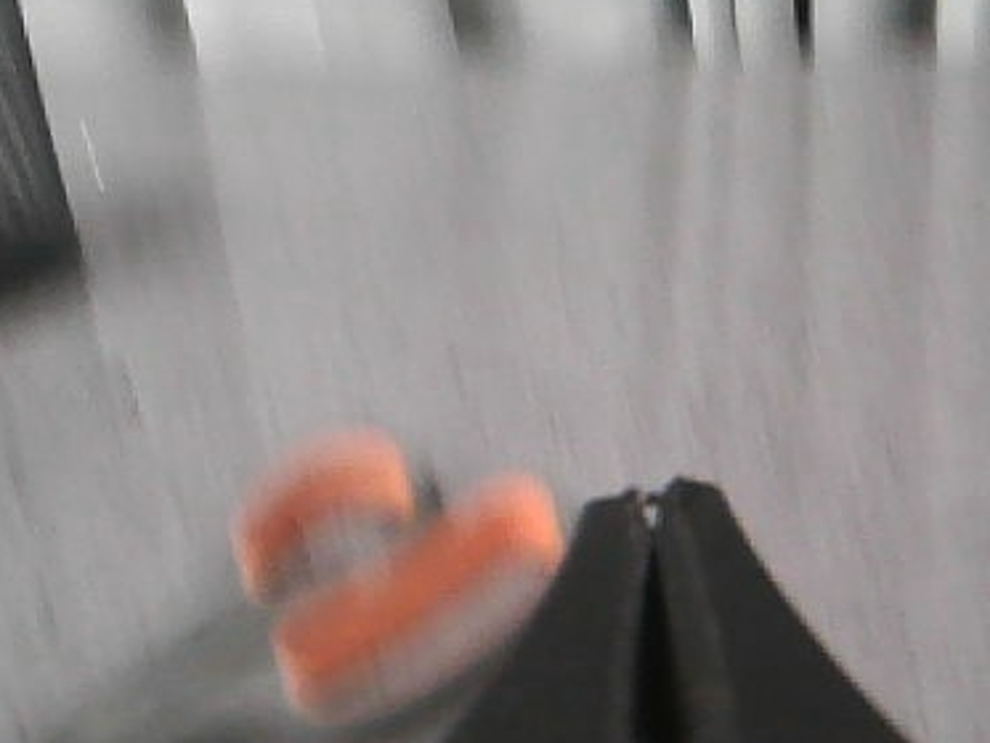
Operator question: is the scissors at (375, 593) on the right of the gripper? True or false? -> false
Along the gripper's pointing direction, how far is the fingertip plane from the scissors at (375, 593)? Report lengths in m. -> 0.113 m
